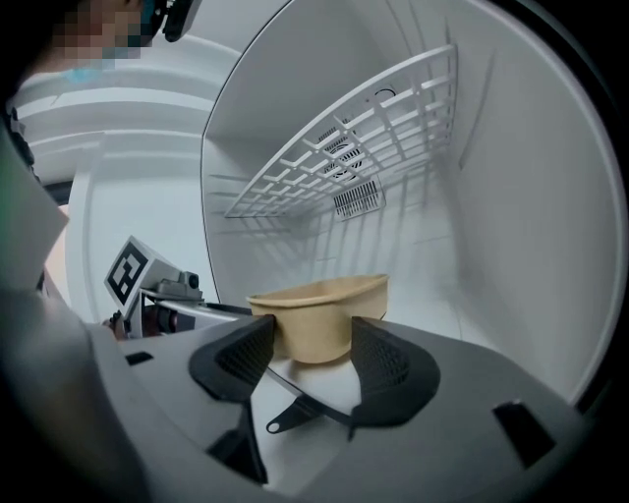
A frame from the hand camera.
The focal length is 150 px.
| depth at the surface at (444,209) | 17.5 cm. |
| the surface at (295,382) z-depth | 11.0 cm. |
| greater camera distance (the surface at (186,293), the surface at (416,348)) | The surface at (186,293). |
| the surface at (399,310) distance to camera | 23.3 cm. |
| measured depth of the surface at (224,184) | 26.7 cm. |
